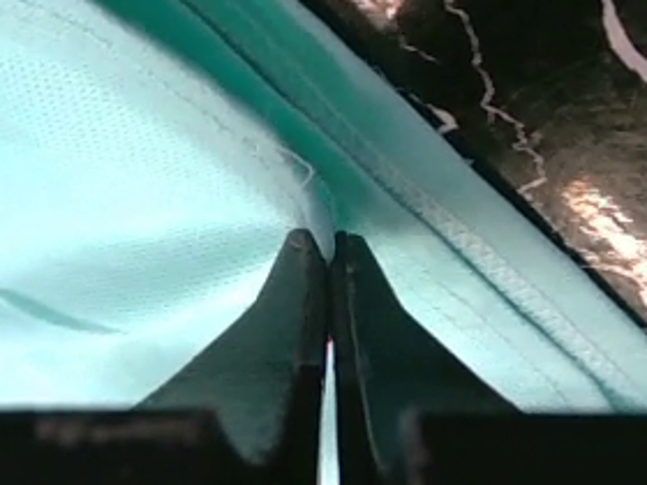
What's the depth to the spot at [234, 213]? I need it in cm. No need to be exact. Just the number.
16
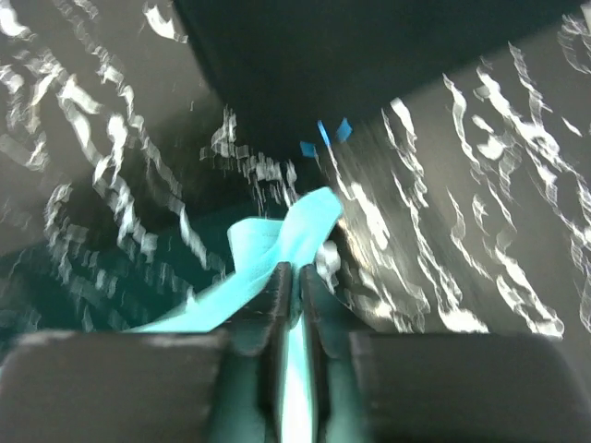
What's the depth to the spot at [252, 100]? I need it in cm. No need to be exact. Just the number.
26
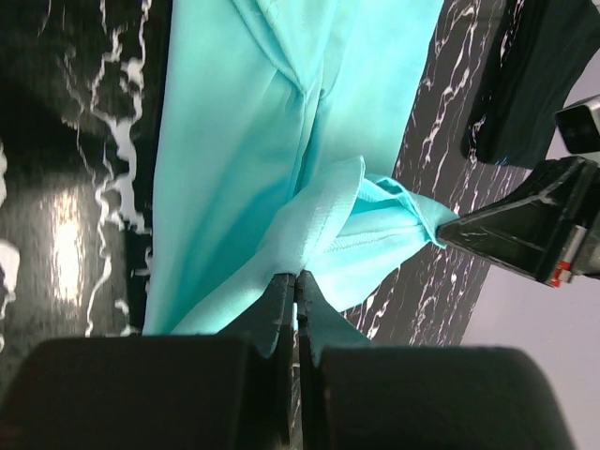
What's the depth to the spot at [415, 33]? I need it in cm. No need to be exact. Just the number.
29
